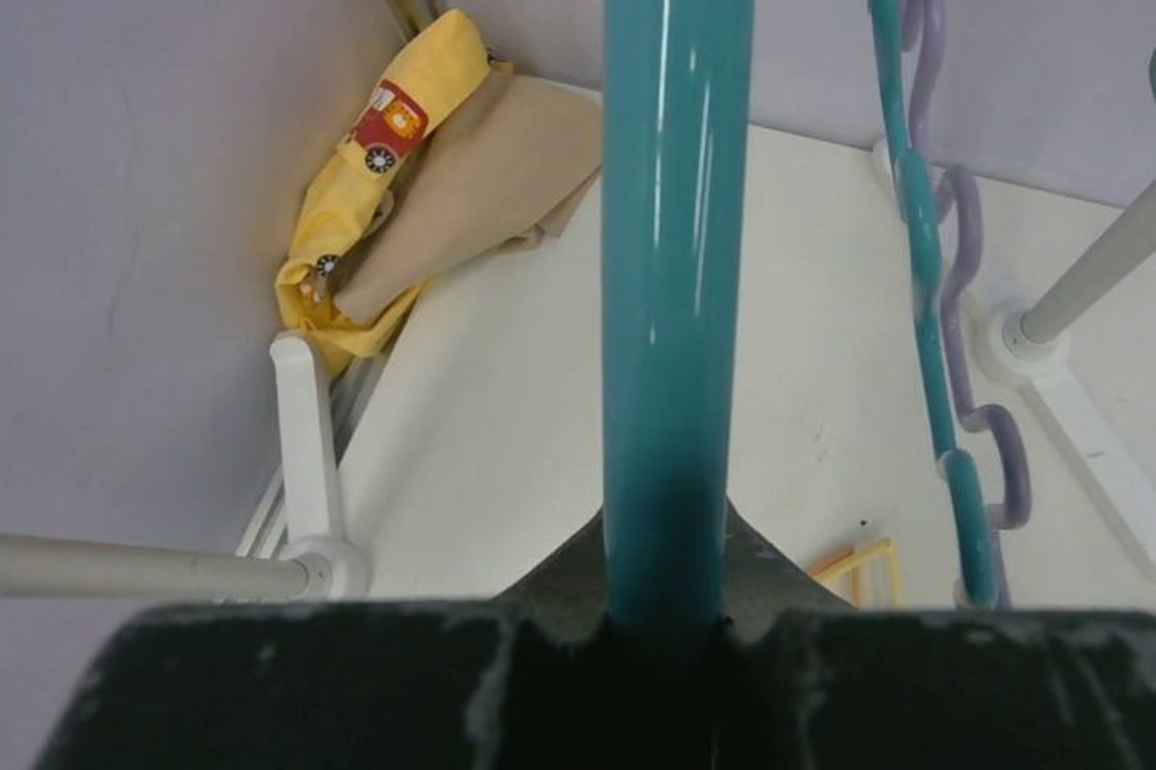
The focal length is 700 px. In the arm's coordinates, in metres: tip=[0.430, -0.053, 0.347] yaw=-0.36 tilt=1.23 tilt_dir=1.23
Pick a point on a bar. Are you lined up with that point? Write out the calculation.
Bar: pixel (679, 40)
Where the gripper would land if lowered vertically: (669, 473)
Gap right in the picture ≈ 0.009 m
Gap up in the picture ≈ 0.013 m
Picture right, in the arm's axes = (cos(yaw), sin(yaw)) = (cos(-0.36), sin(-0.36)) = (0.936, -0.352)
Picture up, in the arm's axes = (-sin(yaw), cos(yaw)) = (0.352, 0.936)
Move = gap right * picture right + gap up * picture up = 0.009 * (0.936, -0.352) + 0.013 * (0.352, 0.936) = (0.013, 0.009) m
Goal = tip + move = (0.430, -0.053) + (0.013, 0.009) = (0.443, -0.044) m
Distance to move = sqrt(0.013^2 + 0.009^2) = 0.016 m
Lined up (within 0.02 m)? 0.016 < 0.02, so yes
